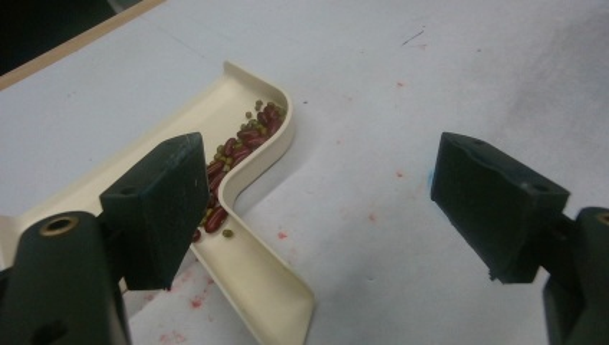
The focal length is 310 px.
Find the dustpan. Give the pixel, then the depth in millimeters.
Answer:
(286,141), 185 millimeters

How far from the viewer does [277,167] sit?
18.4cm

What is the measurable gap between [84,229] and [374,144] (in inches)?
5.76

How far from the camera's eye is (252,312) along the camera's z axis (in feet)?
0.456

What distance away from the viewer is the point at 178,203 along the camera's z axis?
85mm

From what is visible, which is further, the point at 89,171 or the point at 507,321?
the point at 89,171

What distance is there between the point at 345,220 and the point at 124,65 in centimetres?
27.0

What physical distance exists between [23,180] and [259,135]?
181 mm

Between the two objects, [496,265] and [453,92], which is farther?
[453,92]

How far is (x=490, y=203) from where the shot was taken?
80 millimetres

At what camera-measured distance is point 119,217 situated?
0.071 metres

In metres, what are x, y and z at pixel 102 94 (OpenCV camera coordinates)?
(-0.178, -0.069, 0.273)

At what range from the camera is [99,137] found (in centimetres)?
23.7

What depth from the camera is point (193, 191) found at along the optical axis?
3.72 inches

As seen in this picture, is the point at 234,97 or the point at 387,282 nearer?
the point at 387,282

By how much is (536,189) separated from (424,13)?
22.6cm

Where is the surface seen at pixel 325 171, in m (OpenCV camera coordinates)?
(0.012, -0.001, 0.176)

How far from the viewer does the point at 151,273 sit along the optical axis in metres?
0.074
